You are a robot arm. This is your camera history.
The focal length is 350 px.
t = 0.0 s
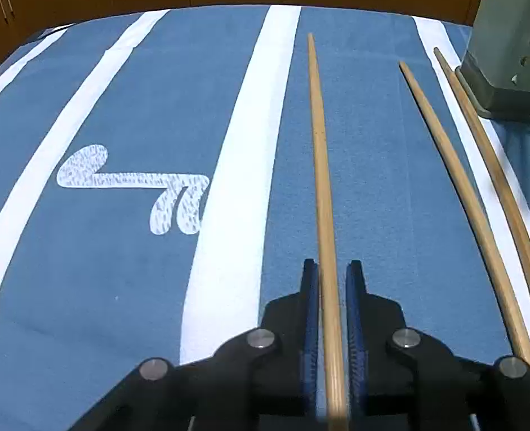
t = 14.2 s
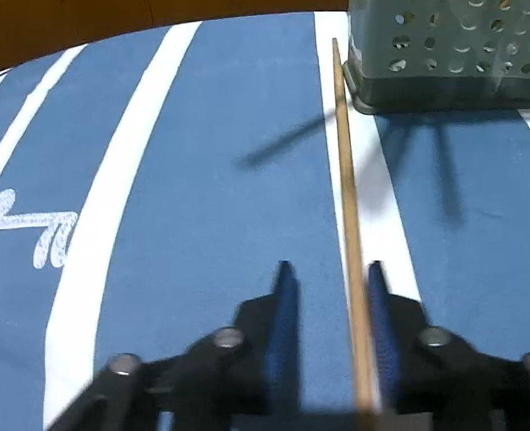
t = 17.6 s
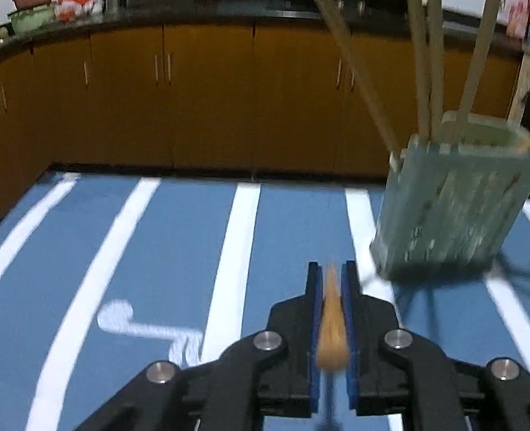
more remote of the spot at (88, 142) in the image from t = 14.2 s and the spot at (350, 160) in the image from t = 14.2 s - The spot at (88, 142) in the image from t = 14.2 s.
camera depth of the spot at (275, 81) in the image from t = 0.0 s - 21.0 cm.
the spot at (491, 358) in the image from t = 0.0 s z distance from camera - 10.4 cm.
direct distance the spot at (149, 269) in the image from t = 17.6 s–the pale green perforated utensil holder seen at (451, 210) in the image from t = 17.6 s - 27.8 cm.
